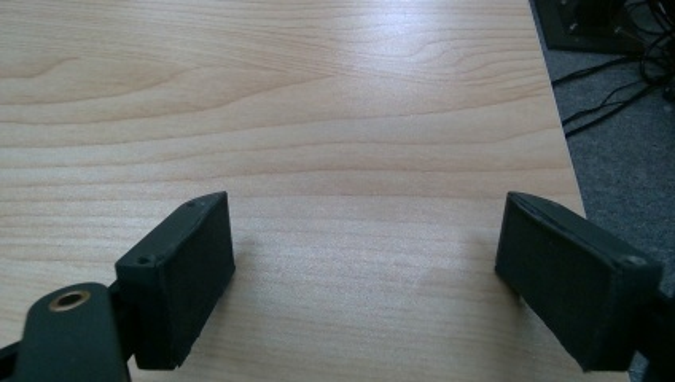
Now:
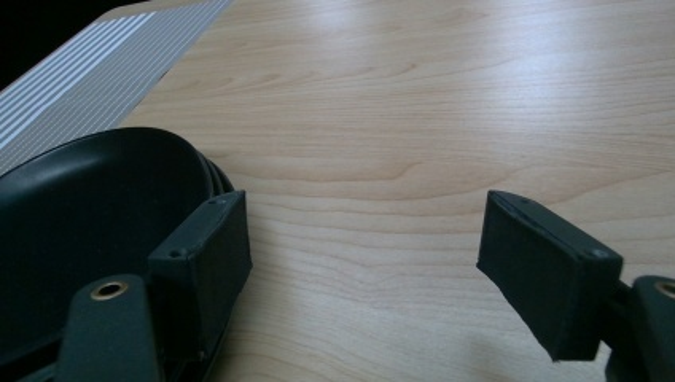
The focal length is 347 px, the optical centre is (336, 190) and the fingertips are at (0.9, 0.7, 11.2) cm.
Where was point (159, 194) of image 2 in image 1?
out of view
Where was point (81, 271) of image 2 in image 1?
out of view
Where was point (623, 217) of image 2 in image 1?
[269, 124]
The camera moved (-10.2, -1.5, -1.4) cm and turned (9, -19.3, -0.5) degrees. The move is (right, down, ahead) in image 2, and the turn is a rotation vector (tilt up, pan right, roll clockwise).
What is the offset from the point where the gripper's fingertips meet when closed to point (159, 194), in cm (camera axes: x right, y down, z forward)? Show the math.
Match in image 1: out of view, so can't triangulate
Depth ≈ 20.9 cm
Right of the camera = (x - centre x) × depth / focal length = (159 - 336) × 20.9 / 347 = -10.7 cm
Down from the camera = (y - centre y) × depth / focal length = (194 - 190) × 20.9 / 347 = 0.2 cm
From the fingertips = (right, down, depth) - fingertips = (-10.7, 0.2, 20.9) - (0.9, 0.7, 11.2) = (-11.6, -0.5, 9.7) cm
Is that point where the fingertips would close? no
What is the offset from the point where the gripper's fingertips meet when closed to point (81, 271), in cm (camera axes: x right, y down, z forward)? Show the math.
Match in image 1: out of view, so can't triangulate
Depth ≈ 19.9 cm
Right of the camera ≈ -14.8 cm
Down from the camera ≈ 4.7 cm
From the fingertips = (right, down, depth) - fingertips = (-14.8, 4.7, 19.9) - (0.9, 0.7, 11.2) = (-15.7, 4.0, 8.7) cm
Is that point where the fingertips would close? no
